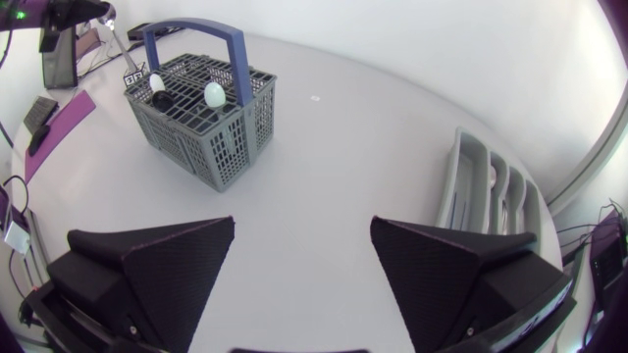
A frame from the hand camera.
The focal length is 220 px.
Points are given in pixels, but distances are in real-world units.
Straight-line distance, point <339, 162> to point <423, 114>: twenty-nine centimetres.
Depth-wise, of point <339, 162> and point <423, 114>, the nearer is point <339, 162>.
The depth of point <220, 226> is nine centimetres.
Between point <425, 188> and point <202, 238>, the one that lies farther from the camera is point <425, 188>.
Point <238, 267> sits twenty-four centimetres from the camera.
